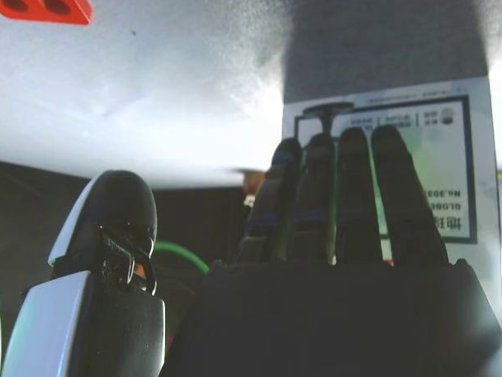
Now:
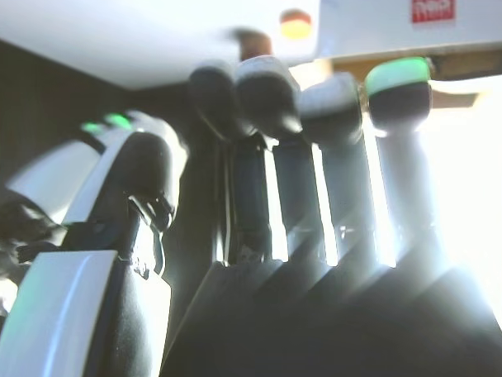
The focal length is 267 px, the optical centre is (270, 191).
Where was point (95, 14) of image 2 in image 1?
[157, 157]
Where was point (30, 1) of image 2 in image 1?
[103, 150]
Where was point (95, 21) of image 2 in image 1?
[156, 160]
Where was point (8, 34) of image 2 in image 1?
[83, 162]
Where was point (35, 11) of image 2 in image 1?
[106, 154]
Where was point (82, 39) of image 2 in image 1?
[145, 166]
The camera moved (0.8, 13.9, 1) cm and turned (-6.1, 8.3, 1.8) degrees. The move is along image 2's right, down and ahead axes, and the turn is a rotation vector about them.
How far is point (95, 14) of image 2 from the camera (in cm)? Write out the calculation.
Match in image 1: (157, 157)
Lens distortion: small
Corrected for the turn = (157, 157) rotated by (6.1, -8.3, -1.8) degrees = (104, 128)
Shift in y = 128 − 14 = 114 px
Pixels from centre = 128 − 191 = -63 px
Depth = (focal length × move down − pixels from centre × move ahead) ÷ shift = (267 × 13.9 − (-63) × 1) ÷ 114 = (3711.3 − (-63)) ÷ 114 = 3774.3 ÷ 114 = 33.1 cm
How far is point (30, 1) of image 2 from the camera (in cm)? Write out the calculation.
Match in image 1: (103, 150)
Lens distortion: too large to triangulate
Estimated depth ≈ 29.8 cm
